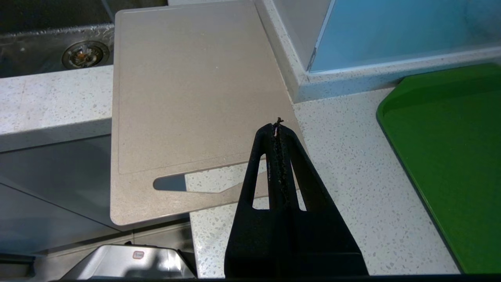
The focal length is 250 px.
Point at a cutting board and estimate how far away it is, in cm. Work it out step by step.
Pixel: (195, 98)
Edge pixels: (112, 118), (291, 102)
Size in the image = sqrt((291 - 112)**2 + (118 - 102)**2) = 180 px
Physical size ~ 24.7 cm
Depth = focal length * physical size / size in the image = 250 * 24.7 / 180 = 34.3 cm
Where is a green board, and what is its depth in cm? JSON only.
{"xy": [450, 156], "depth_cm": 34.5}
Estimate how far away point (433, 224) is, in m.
0.303
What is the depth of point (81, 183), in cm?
51.2
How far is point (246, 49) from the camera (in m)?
0.408
